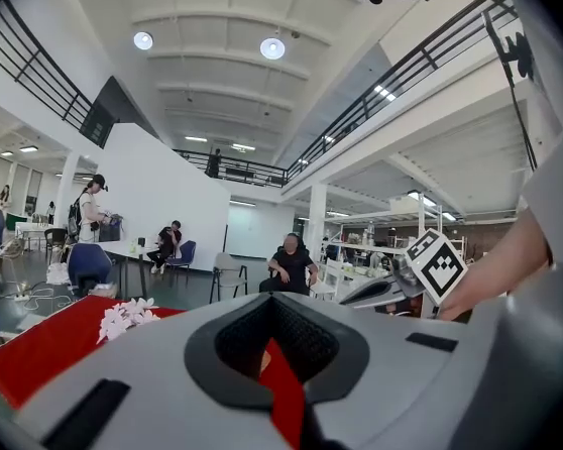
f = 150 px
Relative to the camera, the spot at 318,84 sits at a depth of 11 feet.
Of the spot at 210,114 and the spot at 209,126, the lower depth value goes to the spot at 210,114.
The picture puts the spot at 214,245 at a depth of 11 feet.
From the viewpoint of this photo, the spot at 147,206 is 9 feet away.
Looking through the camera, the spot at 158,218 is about 9 feet away.
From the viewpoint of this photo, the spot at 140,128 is 8 feet away.
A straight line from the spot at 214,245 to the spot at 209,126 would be 20 feet long.
